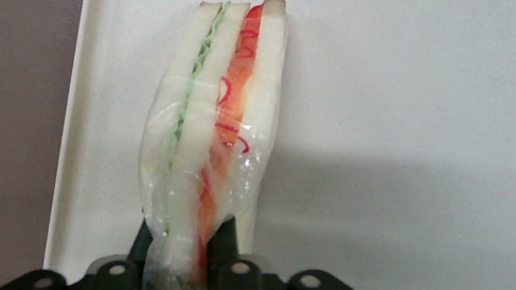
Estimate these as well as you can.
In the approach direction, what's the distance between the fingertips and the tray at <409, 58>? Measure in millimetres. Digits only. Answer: 71
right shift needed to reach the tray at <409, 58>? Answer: Yes.
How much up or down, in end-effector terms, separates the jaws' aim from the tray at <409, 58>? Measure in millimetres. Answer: up: 67
